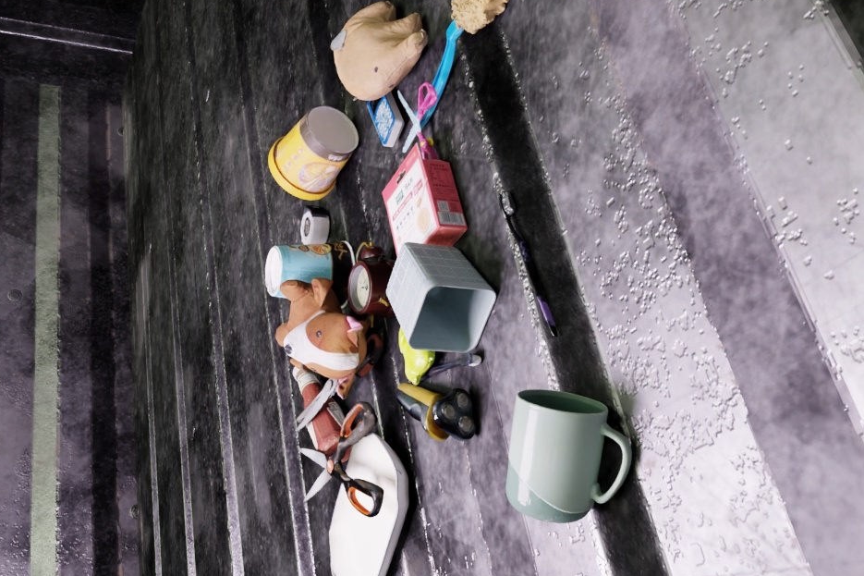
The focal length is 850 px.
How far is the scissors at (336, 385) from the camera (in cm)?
127.6
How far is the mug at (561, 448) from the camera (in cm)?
78.2
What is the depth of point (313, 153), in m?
1.30
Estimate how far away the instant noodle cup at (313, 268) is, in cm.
134.0
